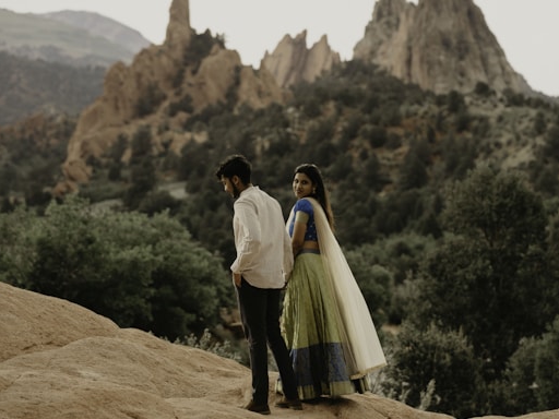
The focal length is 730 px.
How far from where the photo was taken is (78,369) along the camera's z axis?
5459 millimetres

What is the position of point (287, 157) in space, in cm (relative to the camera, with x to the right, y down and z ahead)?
(70, -445, 6237)

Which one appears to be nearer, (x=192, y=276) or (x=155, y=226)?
(x=192, y=276)

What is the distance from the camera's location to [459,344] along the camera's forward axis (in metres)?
17.8

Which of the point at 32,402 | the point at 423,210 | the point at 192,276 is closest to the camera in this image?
the point at 32,402

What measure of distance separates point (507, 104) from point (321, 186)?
64659mm

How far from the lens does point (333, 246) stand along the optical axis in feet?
19.5

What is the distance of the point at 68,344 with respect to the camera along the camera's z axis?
6199mm

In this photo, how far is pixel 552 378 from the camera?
57.9 feet

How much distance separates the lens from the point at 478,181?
82.3ft

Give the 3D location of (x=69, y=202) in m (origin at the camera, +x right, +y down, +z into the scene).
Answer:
(-6.51, -0.22, 22.67)

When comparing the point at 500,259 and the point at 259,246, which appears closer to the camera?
the point at 259,246

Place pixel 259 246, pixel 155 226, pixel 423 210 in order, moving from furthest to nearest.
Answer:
pixel 423 210, pixel 155 226, pixel 259 246

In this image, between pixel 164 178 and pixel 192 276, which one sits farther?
pixel 164 178

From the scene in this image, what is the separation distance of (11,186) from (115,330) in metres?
70.4

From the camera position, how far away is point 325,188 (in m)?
6.07

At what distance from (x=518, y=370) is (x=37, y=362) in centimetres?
1631

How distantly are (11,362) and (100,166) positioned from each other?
7272 centimetres

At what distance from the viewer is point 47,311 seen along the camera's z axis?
6848 mm

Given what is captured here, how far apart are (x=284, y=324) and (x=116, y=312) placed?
14686 millimetres

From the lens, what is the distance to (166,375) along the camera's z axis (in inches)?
237

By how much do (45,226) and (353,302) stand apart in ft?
52.7

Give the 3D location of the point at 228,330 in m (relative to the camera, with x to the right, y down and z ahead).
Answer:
(-1.79, 4.25, 25.65)
